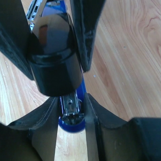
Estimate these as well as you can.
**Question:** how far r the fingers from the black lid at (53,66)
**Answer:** About 85 mm from the black lid at (53,66).

